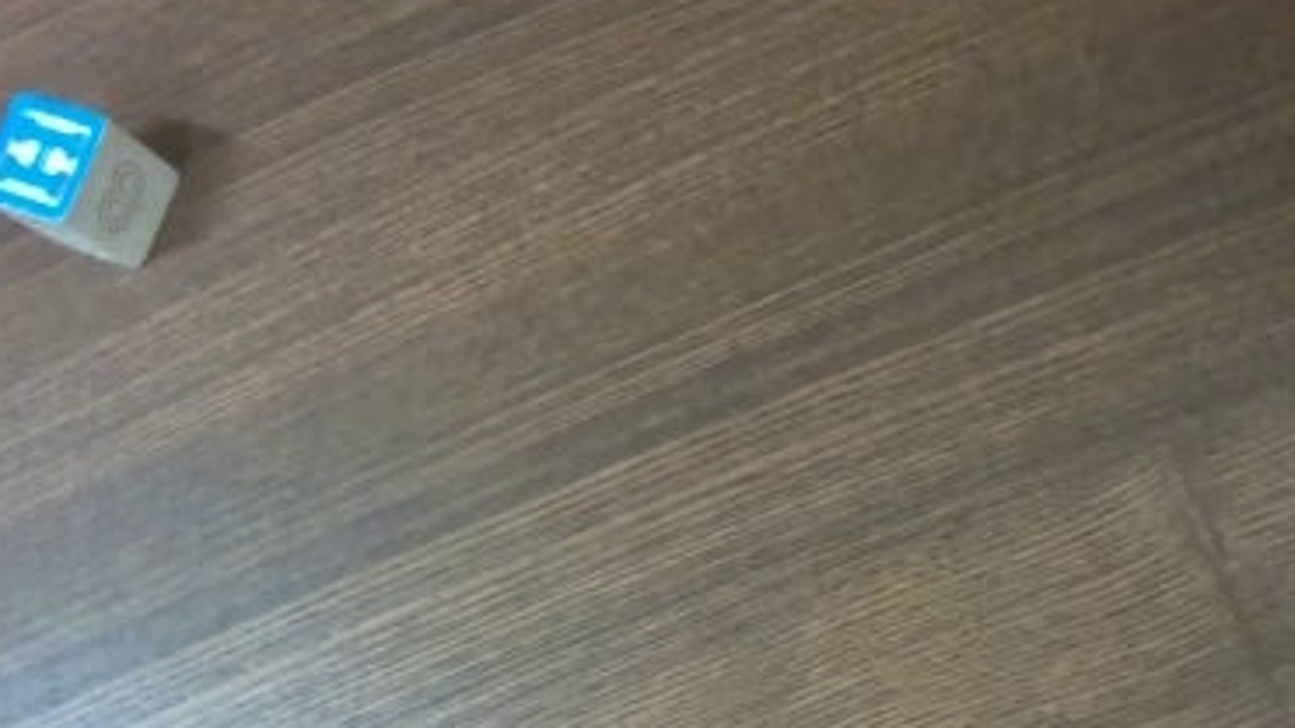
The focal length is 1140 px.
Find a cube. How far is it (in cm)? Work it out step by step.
Pixel: (75, 180)
Edges: (53, 236), (103, 120)
Apparent size = √((103 - 53)² + (236 - 120)²) = 126 px
Actual size ≈ 3.2 cm
Depth = focal length × actual size / apparent size = 1140 × 3.2 / 126 = 29.0 cm
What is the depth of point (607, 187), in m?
0.297
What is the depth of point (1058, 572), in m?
0.259
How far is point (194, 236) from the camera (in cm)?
31.3
